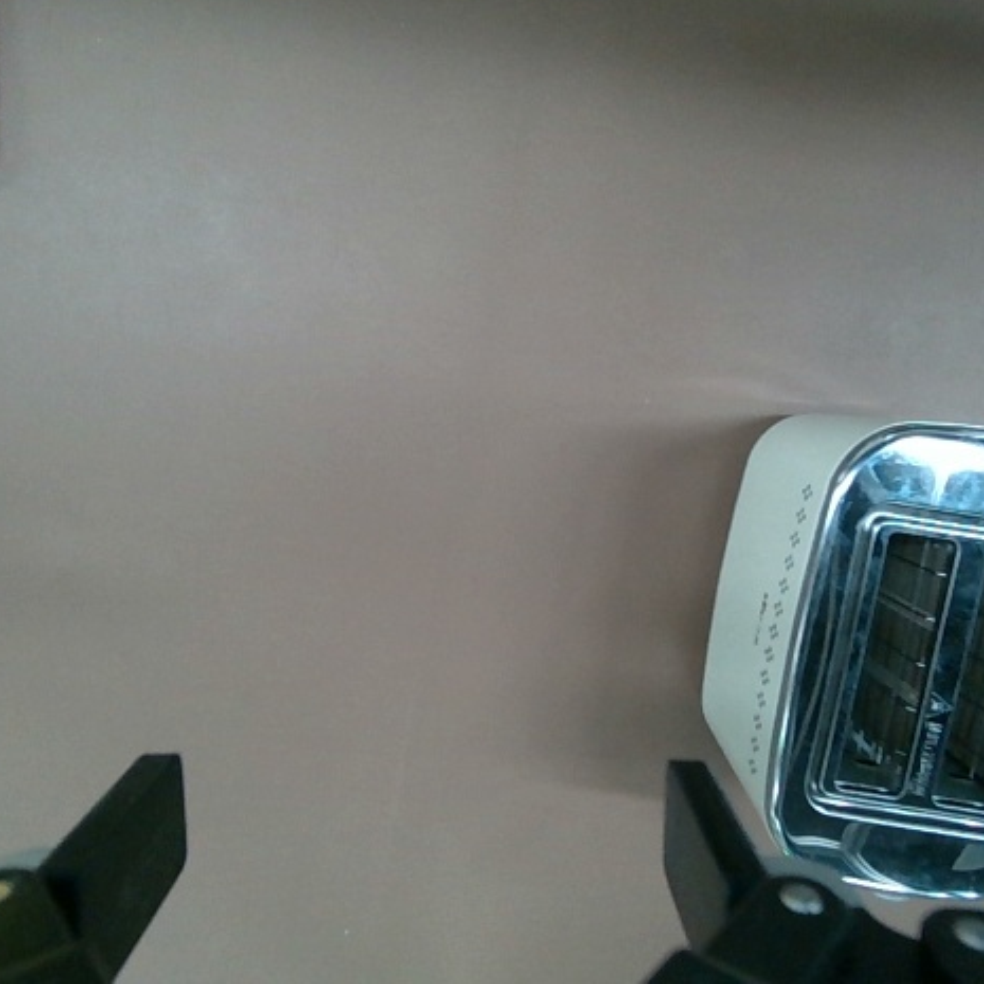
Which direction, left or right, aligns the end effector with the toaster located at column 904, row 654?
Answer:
My answer: right.
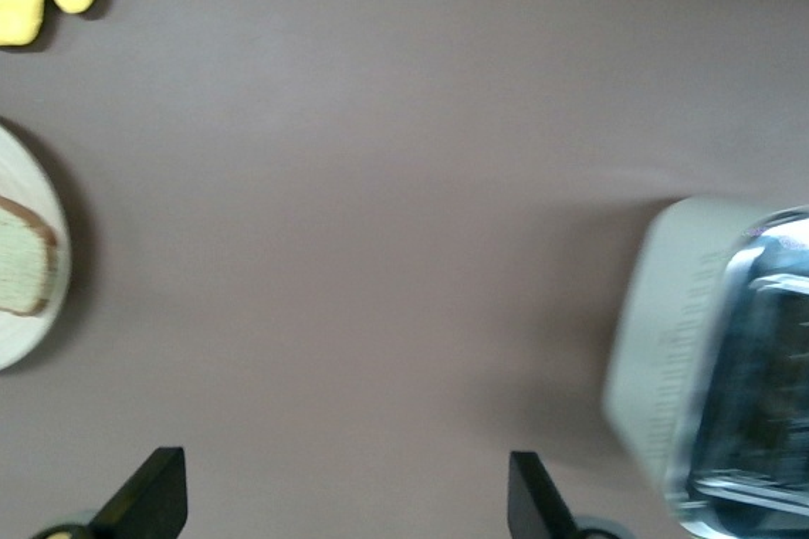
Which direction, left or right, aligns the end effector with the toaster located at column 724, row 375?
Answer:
My answer: right.
